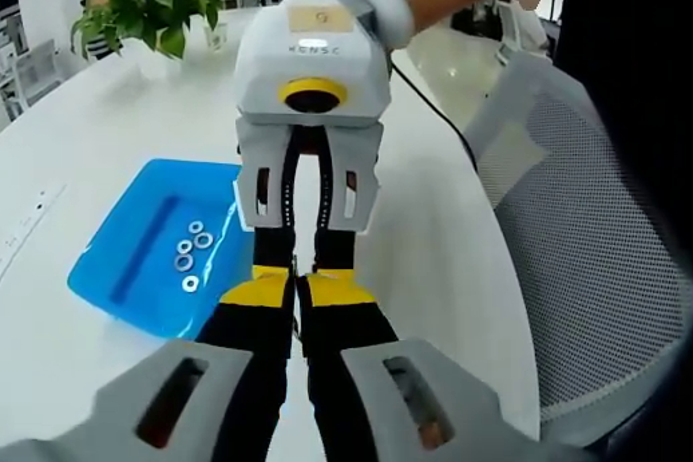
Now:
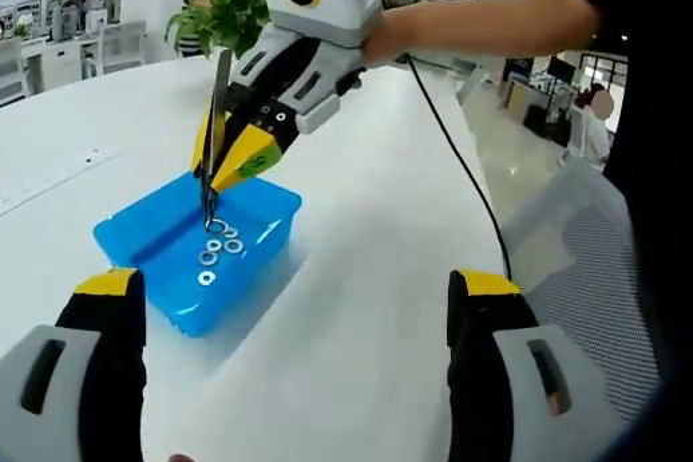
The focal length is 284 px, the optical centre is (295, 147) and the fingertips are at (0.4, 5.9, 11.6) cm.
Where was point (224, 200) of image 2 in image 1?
[177, 196]
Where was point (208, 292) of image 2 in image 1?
[198, 298]
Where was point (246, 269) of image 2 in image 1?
[226, 259]
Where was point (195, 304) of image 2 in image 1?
[190, 320]
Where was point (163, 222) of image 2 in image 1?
[131, 241]
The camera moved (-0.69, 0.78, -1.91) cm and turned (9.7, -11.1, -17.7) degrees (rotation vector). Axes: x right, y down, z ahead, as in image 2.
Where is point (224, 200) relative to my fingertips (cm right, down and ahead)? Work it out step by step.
Same point in image 1: (177, 196)
Lens distortion: too large to triangulate
Depth ≈ 32.4 cm
Right of the camera ≈ -8.4 cm
Down from the camera ≈ 6.2 cm
From the fingertips = (right, down, depth) - fingertips = (-8.4, 6.2, 32.4) - (0.4, 5.9, 11.6) = (-8.8, 0.3, 20.8) cm
Between the fingers? no
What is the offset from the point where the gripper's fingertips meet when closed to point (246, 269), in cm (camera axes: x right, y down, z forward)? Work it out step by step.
Same point in image 1: (226, 259)
Lens distortion: too large to triangulate
Depth ≈ 21.4 cm
Right of the camera ≈ -4.0 cm
Down from the camera ≈ 10.0 cm
From the fingertips = (right, down, depth) - fingertips = (-4.0, 10.0, 21.4) - (0.4, 5.9, 11.6) = (-4.4, 4.1, 9.8) cm
Between the fingers? no
